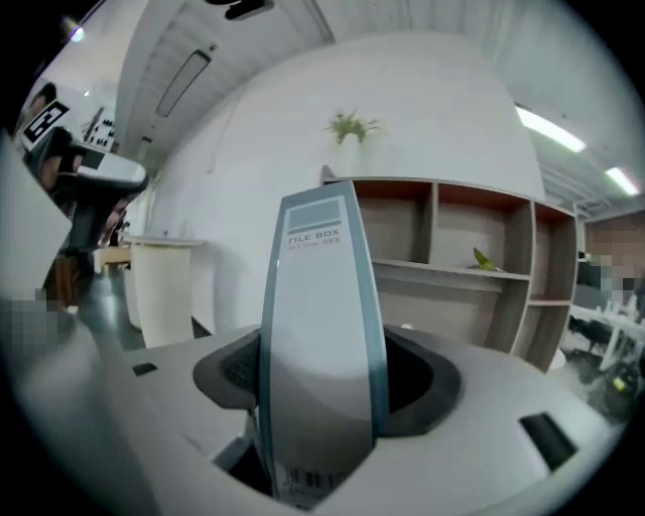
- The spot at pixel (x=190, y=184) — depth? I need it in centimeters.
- The spot at pixel (x=190, y=184) sits about 113.2 centimeters away.
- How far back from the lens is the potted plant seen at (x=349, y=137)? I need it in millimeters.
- 444 millimeters from the camera.
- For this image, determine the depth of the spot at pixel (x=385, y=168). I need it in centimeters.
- Depth: 48.4 centimeters.
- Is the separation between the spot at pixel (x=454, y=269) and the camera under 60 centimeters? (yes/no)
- Yes.
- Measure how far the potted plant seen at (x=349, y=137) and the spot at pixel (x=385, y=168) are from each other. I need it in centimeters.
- That's roughly 16.8 centimeters.
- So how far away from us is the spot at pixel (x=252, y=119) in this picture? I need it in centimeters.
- About 81.2 centimeters.
